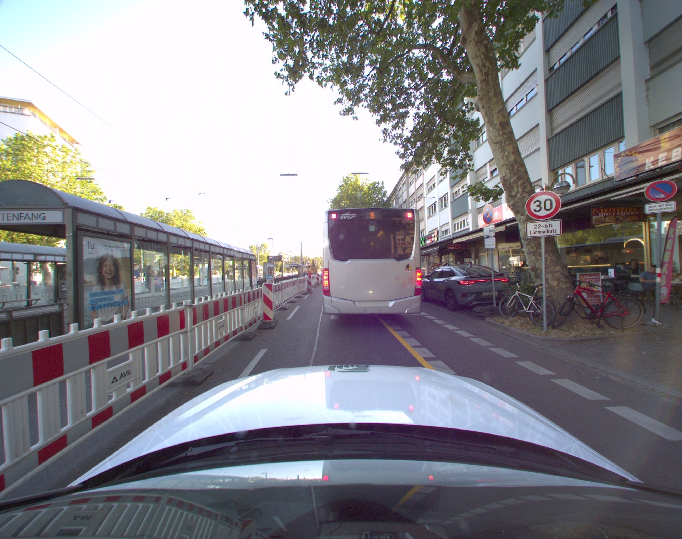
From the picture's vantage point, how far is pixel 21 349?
374 centimetres

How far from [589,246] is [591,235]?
292cm

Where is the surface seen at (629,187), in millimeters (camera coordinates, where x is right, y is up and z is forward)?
(7808, 2177, 7015)

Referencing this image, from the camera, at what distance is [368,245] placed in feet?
21.0

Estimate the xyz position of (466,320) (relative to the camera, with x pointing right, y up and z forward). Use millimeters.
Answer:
(3552, -1512, 7482)

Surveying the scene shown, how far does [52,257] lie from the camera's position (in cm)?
1235

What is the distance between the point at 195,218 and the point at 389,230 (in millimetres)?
75360

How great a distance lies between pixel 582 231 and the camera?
1266 centimetres

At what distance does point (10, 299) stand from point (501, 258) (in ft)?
87.3

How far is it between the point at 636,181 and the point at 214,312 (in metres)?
11.0

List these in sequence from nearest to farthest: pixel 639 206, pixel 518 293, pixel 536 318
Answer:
pixel 536 318 < pixel 518 293 < pixel 639 206

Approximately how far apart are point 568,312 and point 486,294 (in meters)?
2.88

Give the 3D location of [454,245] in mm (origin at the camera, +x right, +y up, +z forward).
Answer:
(8697, 1793, 20386)

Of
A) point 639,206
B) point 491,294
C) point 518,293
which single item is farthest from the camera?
point 639,206

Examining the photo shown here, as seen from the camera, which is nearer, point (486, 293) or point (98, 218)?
point (98, 218)

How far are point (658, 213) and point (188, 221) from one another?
222 feet

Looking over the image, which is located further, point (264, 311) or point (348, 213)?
point (264, 311)

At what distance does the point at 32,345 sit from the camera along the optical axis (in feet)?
12.8

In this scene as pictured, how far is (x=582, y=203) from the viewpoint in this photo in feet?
27.8

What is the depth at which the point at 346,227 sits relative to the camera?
642 cm

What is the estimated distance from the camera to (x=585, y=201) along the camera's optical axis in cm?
831

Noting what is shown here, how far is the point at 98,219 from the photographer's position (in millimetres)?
5035

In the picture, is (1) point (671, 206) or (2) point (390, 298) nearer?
(2) point (390, 298)
